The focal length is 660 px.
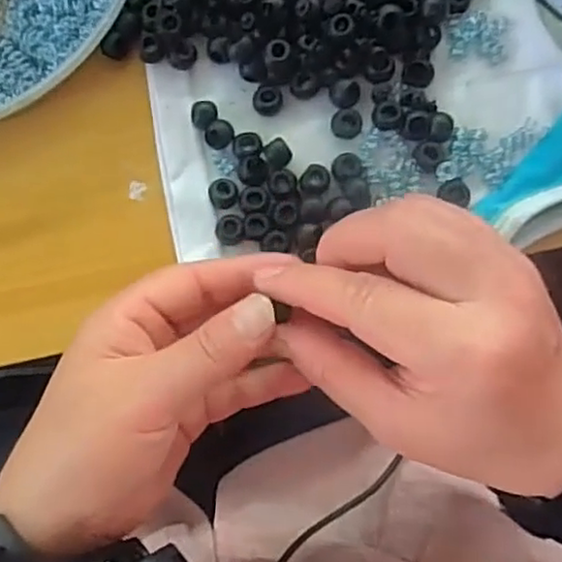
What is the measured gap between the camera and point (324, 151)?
34.6 cm

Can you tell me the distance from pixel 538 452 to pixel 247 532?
0.198m

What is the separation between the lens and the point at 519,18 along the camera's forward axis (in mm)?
357

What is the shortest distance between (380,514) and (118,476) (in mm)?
188

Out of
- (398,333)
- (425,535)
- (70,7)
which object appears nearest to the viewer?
(398,333)

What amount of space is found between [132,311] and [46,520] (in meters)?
0.085

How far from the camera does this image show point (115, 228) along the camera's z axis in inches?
14.00

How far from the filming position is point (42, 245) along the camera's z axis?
349 mm

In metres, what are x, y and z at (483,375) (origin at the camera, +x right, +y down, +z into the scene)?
(0.065, 0.030, 0.230)

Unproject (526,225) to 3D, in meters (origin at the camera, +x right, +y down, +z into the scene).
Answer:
(0.118, -0.028, 0.342)

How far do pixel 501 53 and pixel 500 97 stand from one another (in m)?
0.022

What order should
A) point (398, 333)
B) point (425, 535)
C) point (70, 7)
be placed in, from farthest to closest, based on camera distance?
point (425, 535) > point (70, 7) > point (398, 333)

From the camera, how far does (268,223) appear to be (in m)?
0.335

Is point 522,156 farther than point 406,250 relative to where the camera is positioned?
Yes

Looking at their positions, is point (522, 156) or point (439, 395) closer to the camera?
point (439, 395)

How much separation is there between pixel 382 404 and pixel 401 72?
0.182m

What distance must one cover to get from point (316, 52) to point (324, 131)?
40 millimetres

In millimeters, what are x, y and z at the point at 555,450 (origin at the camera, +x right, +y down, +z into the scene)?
(98, 61, 261)

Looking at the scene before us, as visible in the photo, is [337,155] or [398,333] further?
[337,155]

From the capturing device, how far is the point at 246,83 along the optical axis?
1.149ft

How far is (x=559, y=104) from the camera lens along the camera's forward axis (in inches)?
13.99

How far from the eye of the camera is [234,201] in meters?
0.339

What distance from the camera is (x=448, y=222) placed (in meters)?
0.250
